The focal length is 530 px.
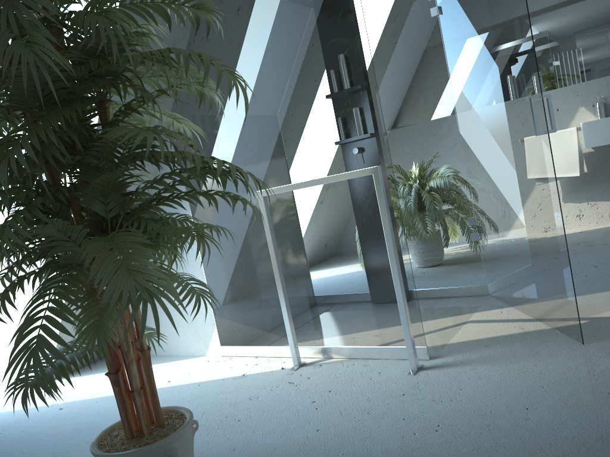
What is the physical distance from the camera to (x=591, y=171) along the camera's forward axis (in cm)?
449

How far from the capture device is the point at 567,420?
157cm

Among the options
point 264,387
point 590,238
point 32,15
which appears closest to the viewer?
point 32,15

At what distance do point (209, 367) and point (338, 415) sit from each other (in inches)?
42.6

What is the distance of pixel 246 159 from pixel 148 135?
1.53 m

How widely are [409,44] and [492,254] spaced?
1310 millimetres

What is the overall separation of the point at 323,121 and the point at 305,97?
5.6 inches

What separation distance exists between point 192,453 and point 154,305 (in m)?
0.71

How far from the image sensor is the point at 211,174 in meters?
1.34

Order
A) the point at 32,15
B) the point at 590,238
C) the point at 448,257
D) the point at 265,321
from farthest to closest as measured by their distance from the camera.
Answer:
the point at 590,238 → the point at 448,257 → the point at 265,321 → the point at 32,15

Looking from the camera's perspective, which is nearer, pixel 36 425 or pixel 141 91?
pixel 141 91

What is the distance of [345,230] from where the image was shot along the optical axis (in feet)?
7.84

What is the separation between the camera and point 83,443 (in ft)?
7.03

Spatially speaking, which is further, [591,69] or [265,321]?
[591,69]

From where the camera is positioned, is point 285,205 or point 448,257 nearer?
point 285,205

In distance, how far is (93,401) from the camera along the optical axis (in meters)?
2.63

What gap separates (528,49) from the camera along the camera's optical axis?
6.74 ft

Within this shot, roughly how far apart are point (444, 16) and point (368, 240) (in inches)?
55.8

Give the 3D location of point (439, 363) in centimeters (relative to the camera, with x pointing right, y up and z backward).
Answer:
(57, -57, -221)

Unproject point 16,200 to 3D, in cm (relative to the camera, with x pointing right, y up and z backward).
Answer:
(-72, 7, -132)

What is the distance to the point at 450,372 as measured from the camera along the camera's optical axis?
2096 mm

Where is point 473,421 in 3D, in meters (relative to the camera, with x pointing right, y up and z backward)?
(0.54, -0.61, -1.68)

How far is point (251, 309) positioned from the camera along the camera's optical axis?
2782 mm
